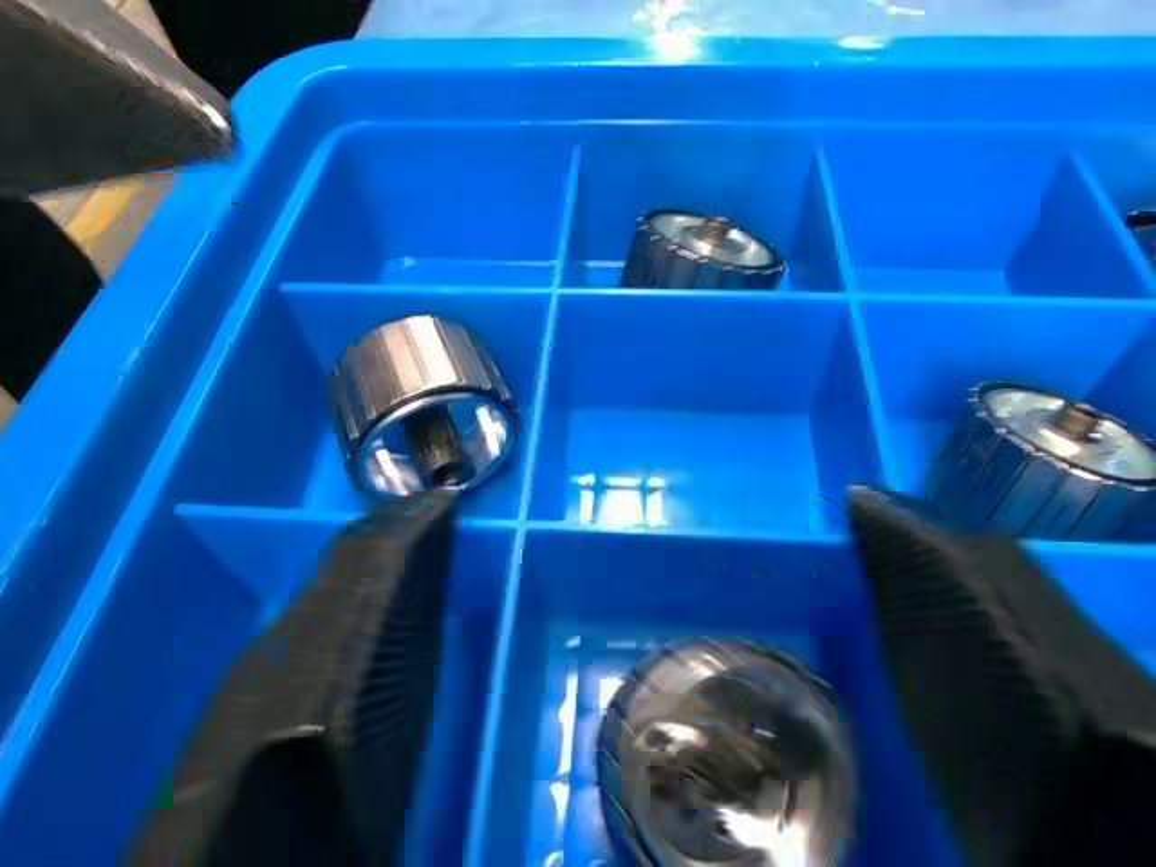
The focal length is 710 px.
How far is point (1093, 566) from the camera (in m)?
0.101
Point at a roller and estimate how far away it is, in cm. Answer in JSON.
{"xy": [723, 748], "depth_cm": 9.8}
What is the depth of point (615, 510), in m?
0.148
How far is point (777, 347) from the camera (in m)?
0.141
